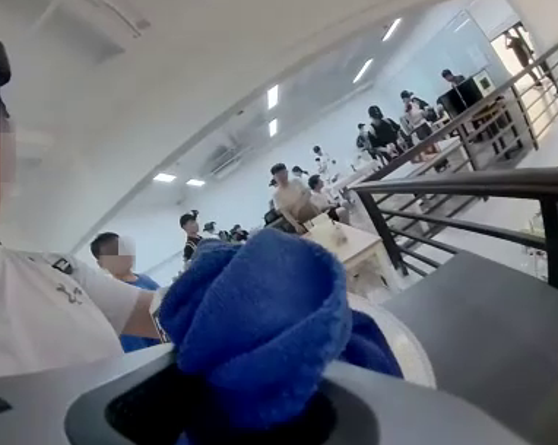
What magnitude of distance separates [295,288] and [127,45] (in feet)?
9.189

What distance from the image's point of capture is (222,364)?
69 millimetres

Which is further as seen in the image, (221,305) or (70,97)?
(70,97)

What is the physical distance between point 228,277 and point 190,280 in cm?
2.1

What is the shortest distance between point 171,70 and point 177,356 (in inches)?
94.55

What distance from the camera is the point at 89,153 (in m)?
1.792

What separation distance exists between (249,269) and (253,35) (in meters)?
2.356

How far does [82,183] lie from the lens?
6.086ft

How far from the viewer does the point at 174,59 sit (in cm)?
168.3

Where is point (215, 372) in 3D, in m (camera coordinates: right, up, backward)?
(-0.021, -0.056, -0.069)

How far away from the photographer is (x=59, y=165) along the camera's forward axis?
174.4 cm

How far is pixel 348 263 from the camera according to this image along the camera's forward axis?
1.391 metres

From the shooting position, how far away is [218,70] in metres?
1.731

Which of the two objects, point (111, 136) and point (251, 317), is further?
point (111, 136)

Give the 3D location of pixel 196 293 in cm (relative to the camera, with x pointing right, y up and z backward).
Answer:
(-3.3, -2.9, -8.3)

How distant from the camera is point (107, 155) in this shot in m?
1.817

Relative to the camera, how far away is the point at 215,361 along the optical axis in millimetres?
70

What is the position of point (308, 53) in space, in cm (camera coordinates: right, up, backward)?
(32.0, 148.0, -173.3)

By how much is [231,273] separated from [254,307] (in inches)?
0.59

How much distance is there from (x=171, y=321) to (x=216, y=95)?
211.1 cm

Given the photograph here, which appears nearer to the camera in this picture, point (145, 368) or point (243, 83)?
point (145, 368)
